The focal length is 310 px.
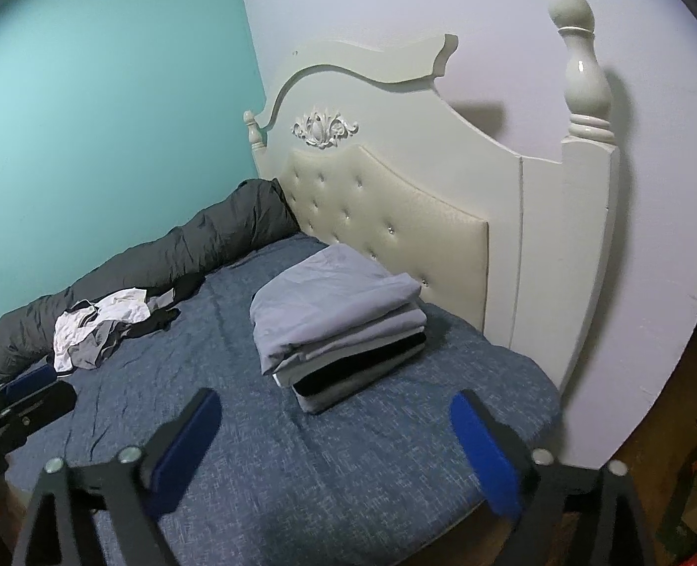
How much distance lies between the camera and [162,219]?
1.206 meters

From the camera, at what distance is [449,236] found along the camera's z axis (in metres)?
0.504

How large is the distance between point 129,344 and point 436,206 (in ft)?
3.132

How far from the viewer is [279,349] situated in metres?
0.382

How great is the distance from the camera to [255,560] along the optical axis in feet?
0.813

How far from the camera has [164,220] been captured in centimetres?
121.2

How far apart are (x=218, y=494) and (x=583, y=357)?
0.654 m

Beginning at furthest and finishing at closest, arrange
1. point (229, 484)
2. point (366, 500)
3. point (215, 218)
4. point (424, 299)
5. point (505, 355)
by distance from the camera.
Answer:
point (215, 218), point (424, 299), point (505, 355), point (229, 484), point (366, 500)

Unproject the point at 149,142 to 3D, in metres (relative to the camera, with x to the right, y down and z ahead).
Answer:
(-0.880, -0.663, 1.055)

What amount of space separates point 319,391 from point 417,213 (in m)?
0.361

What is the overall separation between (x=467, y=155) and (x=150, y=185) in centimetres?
131.7

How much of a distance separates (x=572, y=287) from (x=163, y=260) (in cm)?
121.4

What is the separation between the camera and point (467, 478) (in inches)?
11.85

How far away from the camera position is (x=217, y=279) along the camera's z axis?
40.22 inches

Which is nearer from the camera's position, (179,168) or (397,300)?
(397,300)

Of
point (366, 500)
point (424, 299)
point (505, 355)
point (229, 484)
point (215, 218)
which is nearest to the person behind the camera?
point (366, 500)

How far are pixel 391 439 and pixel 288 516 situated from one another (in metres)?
0.179

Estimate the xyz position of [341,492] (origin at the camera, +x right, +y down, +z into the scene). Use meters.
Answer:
(-0.007, 0.269, 0.325)

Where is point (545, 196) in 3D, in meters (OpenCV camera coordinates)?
(0.255, -0.118, 0.326)

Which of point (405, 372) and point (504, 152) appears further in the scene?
point (405, 372)

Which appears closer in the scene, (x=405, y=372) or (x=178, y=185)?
(x=405, y=372)

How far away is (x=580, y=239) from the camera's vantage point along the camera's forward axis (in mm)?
291

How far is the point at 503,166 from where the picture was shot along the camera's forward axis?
0.366 m
